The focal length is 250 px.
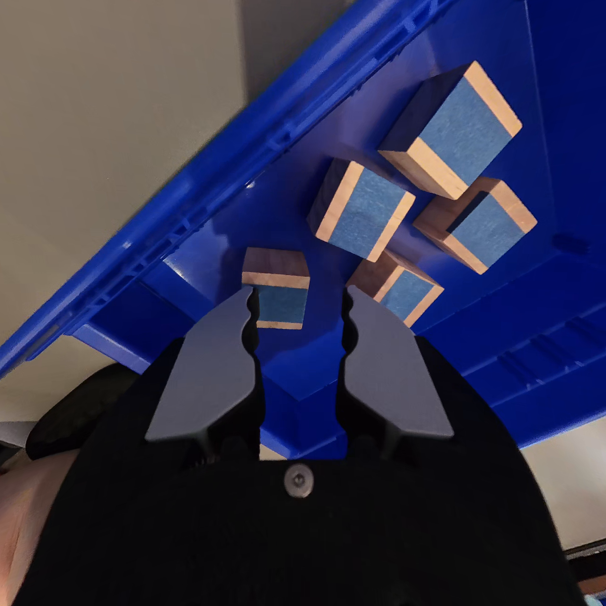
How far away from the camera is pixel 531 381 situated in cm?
16.3

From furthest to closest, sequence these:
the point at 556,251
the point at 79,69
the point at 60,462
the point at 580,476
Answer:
the point at 580,476, the point at 60,462, the point at 556,251, the point at 79,69

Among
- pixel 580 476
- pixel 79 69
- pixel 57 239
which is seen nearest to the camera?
pixel 79 69

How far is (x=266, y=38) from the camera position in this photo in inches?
4.77

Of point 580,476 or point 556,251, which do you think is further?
point 580,476

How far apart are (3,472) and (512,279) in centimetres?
50.7

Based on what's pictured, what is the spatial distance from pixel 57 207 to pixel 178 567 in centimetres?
19.3

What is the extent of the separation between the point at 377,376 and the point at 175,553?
0.196 feet

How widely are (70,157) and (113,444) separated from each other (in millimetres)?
158

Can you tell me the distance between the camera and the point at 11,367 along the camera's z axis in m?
0.094

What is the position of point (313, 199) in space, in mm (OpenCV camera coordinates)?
(6, -65, 159)

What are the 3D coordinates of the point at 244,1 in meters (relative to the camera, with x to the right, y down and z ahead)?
(-0.026, -0.135, 0.114)

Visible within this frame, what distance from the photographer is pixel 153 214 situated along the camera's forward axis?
6.3 cm

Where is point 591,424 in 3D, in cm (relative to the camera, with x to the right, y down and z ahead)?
(48.0, 20.3, 42.4)

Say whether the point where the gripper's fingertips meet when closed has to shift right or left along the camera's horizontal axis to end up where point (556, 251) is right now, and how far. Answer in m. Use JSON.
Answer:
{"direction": "right", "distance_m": 0.199}

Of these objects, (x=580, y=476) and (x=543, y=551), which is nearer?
(x=543, y=551)

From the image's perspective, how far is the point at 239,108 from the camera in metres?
0.134

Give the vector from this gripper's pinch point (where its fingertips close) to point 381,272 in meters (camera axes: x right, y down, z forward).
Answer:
(0.049, -0.012, 0.011)

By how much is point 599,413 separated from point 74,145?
0.318 meters

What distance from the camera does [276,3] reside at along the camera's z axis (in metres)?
0.116

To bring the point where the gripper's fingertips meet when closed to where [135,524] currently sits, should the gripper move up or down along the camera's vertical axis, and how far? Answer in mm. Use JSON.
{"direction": "down", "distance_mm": 45}

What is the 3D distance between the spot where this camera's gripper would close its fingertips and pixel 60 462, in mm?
277

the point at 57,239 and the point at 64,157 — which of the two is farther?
the point at 57,239

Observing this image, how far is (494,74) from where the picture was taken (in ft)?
0.444

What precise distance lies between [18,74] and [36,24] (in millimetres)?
23

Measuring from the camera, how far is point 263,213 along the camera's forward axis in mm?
161

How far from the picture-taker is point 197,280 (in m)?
0.180
